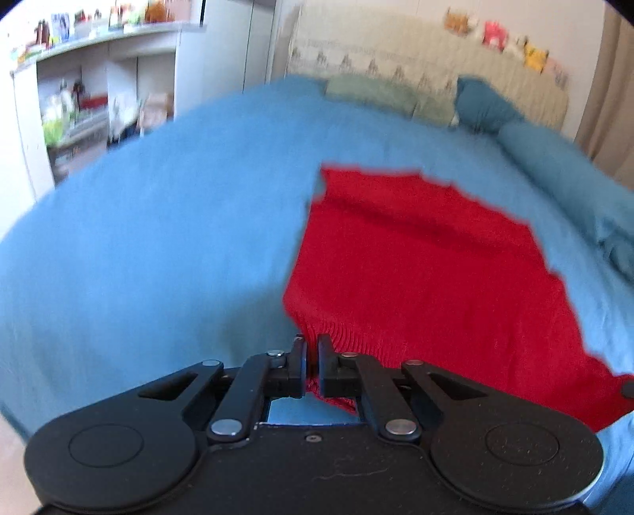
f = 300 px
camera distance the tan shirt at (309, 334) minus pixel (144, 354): not in frame
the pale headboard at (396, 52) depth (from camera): 125.1 cm
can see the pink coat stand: no
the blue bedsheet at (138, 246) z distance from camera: 30.5 cm
